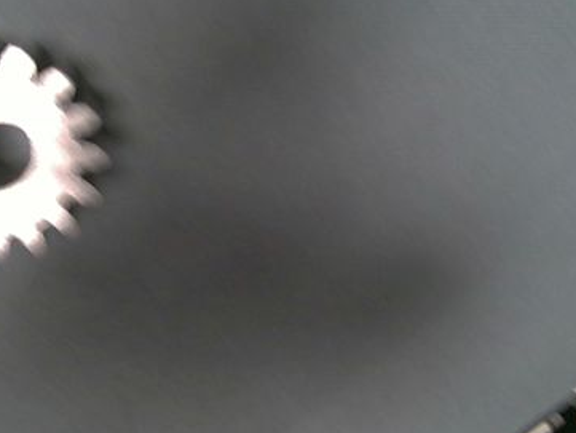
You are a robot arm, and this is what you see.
Quick check: how far is the surface at (x=430, y=27) from the surface at (x=193, y=202)? Measure in cm. A rough figure will do. Return JSON.
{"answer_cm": 7}

What depth would a depth sensor at the camera report for the surface at (x=42, y=210)? Measure in cm. A rough figure will do. Return JSON.
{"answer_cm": 13}

Can you tell how far the surface at (x=217, y=154) is from the camera? Measure in cm. A rough figure will do. Return JSON.
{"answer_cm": 15}

What's the length of the vector from the surface at (x=270, y=107) to the surface at (x=130, y=313)? Measure in cm. A rough figure will do. Return JSON.
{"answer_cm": 6}

Length of the straight line joining the surface at (x=217, y=154) and the surface at (x=42, y=210)? Measure in cm. A rough figure will do. Return JSON.
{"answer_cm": 4}

Camera-to-surface at (x=130, y=313) range? Measure in cm. A rough figure will do. Return JSON.
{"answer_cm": 16}

